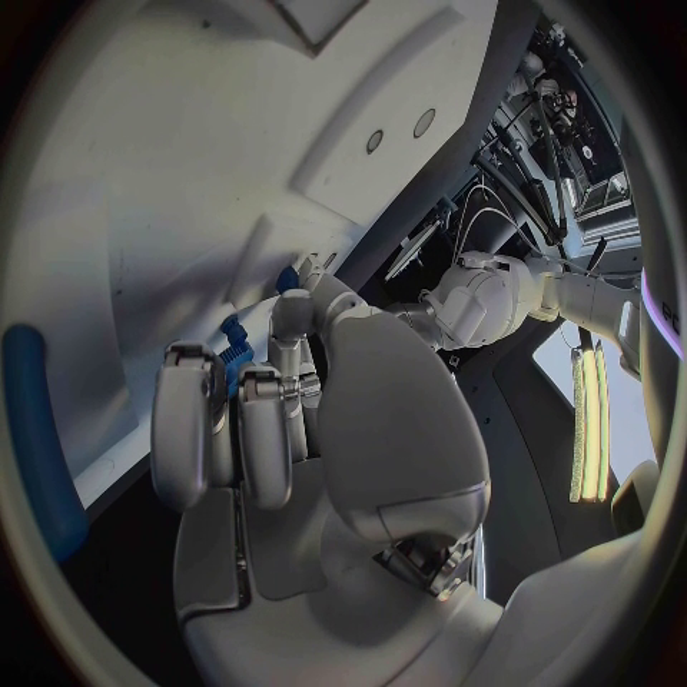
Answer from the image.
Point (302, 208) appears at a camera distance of ten centimetres.
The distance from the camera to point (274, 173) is seven centimetres.
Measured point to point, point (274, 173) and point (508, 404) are two hundred forty-six centimetres apart.
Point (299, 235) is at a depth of eleven centimetres.
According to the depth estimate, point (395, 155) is eleven centimetres from the camera.
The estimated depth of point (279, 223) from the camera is eight centimetres.
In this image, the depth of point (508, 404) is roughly one hundred fifty-six centimetres.
